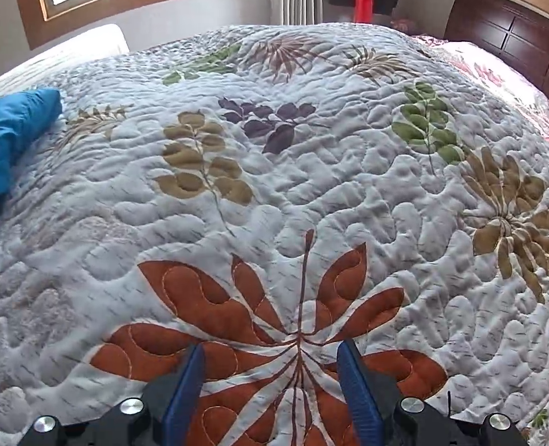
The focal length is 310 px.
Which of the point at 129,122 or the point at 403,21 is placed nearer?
the point at 129,122

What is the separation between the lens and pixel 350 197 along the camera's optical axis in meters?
0.185

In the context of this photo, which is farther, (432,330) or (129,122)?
(129,122)

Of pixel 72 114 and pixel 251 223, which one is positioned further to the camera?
pixel 72 114

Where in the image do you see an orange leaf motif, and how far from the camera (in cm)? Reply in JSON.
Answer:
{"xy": [271, 326], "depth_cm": 13.9}

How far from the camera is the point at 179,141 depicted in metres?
0.192

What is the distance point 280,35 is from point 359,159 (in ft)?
0.790

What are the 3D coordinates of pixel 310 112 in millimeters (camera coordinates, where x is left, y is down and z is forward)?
(-28, -88, 235)

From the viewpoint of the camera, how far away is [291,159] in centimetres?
20.9

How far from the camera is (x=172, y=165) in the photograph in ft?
0.575

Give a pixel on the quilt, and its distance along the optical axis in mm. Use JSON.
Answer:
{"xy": [322, 174], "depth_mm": 198}

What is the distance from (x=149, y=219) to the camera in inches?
5.69

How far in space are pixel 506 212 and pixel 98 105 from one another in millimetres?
336

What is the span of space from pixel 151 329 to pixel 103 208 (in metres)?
0.071

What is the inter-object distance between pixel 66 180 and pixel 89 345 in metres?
0.108

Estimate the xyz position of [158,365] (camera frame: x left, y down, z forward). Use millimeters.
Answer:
(42, 50, 99)

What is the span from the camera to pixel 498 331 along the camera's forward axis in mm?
131

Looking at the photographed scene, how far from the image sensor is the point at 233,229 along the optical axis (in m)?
0.163

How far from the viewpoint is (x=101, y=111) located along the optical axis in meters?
0.219
